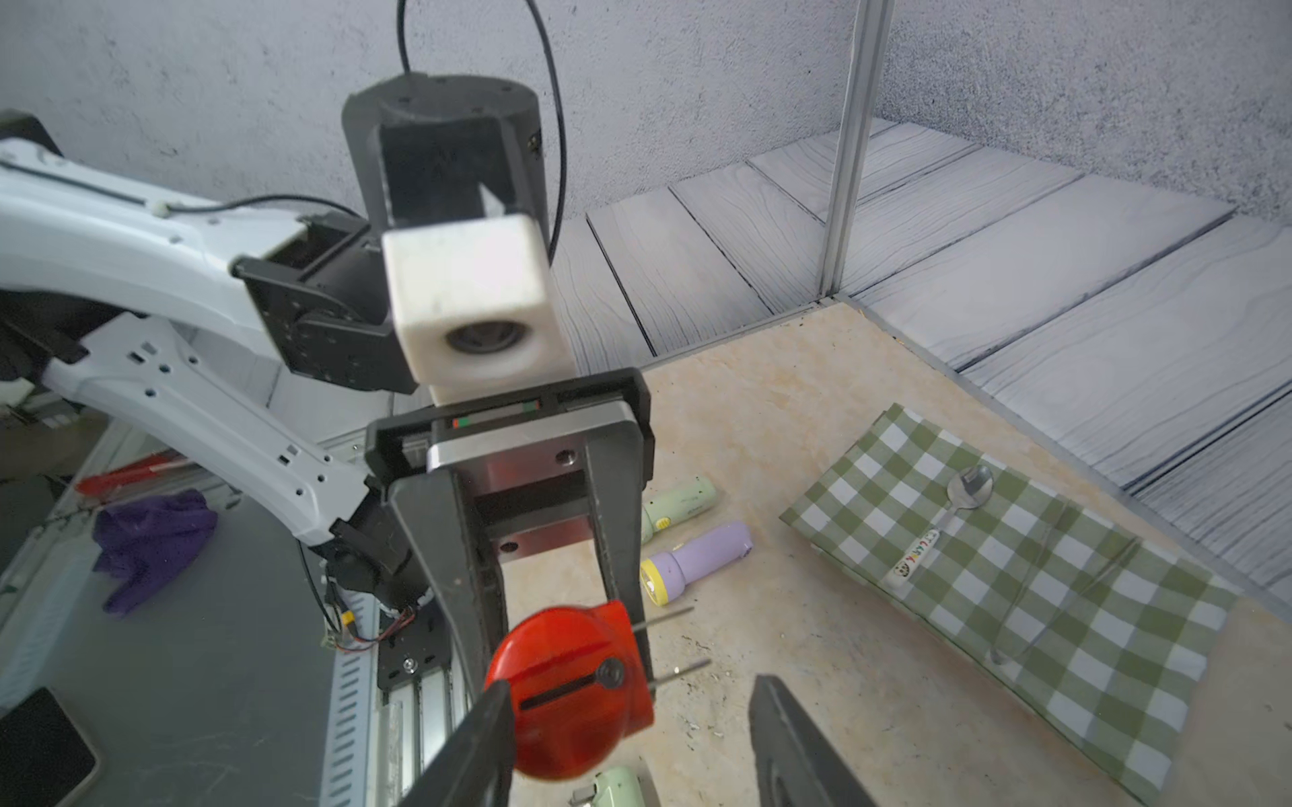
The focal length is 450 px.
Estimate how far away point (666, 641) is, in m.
0.439
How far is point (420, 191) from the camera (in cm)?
9.4
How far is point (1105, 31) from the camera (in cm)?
41.1
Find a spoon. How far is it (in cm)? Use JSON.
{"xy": [971, 485], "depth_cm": 47.4}
